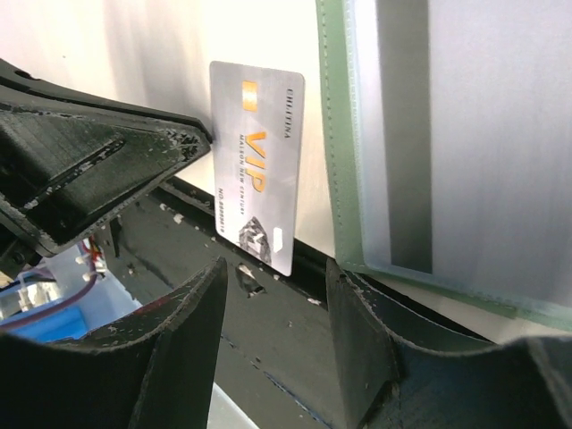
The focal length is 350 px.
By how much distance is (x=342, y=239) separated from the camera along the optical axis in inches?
4.74

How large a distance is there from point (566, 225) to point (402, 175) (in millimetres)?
37

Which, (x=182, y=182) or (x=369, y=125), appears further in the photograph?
(x=182, y=182)

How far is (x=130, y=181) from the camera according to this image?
0.16 meters

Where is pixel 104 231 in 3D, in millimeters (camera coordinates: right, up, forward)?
(-160, -12, 307)

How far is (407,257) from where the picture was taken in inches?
4.09

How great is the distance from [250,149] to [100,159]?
64mm

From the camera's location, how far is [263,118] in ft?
0.45

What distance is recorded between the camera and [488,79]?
0.242 feet

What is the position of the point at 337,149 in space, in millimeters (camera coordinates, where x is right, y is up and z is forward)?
(16, 21, 110)

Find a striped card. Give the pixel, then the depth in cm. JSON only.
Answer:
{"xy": [402, 134], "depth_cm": 9.1}

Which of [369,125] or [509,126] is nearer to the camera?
[509,126]

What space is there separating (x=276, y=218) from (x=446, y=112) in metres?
0.08

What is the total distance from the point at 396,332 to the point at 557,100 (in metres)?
0.06

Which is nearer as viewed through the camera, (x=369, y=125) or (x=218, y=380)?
(x=369, y=125)

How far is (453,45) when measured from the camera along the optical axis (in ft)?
0.25

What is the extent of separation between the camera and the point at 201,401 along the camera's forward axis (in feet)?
0.33

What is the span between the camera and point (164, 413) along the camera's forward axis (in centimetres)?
6.9
